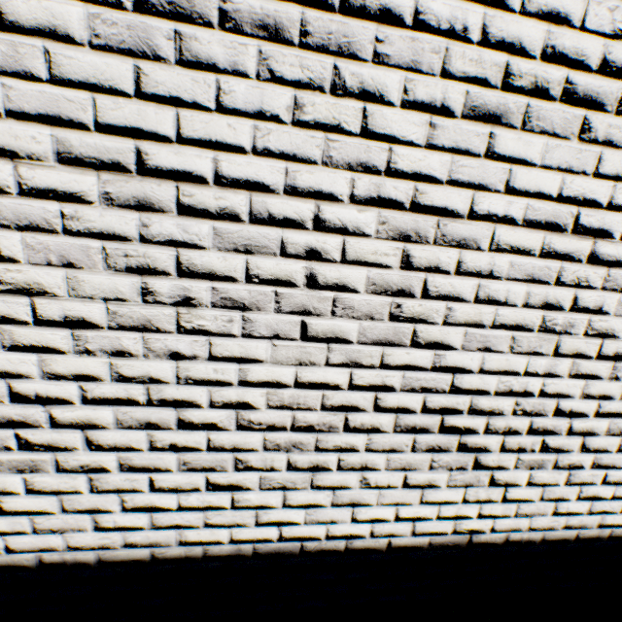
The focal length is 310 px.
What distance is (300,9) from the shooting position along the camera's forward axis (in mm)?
1015

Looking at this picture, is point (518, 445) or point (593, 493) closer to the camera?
point (518, 445)

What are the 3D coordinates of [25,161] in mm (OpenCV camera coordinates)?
(-950, -497, 1036)

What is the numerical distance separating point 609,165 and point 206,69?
164 centimetres

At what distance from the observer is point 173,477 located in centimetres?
147

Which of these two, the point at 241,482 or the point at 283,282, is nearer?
the point at 283,282

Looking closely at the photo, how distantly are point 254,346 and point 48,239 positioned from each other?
836 mm

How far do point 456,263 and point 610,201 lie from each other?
28.8 inches

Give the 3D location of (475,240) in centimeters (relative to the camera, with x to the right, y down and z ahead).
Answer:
(70, -30, 133)

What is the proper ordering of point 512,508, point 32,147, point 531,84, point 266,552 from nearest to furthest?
point 32,147 → point 531,84 → point 266,552 → point 512,508

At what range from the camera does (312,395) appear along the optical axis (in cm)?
144

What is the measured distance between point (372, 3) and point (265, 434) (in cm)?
172

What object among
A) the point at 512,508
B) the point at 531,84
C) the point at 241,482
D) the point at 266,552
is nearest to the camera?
the point at 531,84

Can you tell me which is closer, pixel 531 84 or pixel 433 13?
pixel 433 13

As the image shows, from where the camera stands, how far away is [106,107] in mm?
1022

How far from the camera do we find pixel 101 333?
1.23 m

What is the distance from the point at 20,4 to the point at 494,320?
6.67 feet

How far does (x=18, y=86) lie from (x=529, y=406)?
2479 mm

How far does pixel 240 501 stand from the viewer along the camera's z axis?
1.56m

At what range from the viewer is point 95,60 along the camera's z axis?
38.7 inches

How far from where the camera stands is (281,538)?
1672 millimetres

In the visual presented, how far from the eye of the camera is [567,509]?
1912mm

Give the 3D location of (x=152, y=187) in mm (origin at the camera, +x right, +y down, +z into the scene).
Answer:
(-566, -441, 1107)
